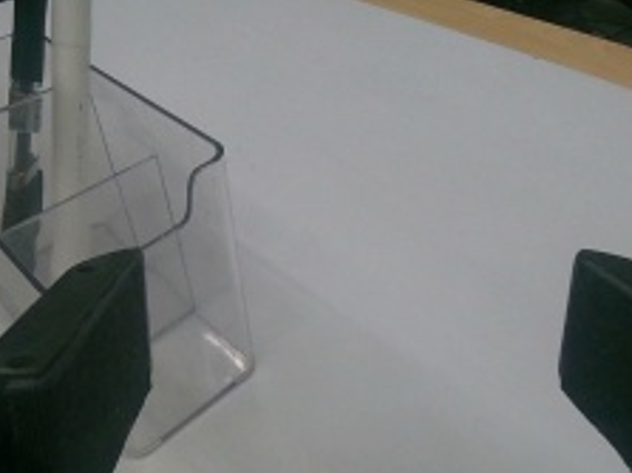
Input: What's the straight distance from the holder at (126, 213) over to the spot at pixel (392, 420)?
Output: Going straight from the holder at (126, 213) to the spot at pixel (392, 420) covers 119 mm.
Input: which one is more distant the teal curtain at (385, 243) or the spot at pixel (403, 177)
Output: I don't see the teal curtain anywhere in the frame.
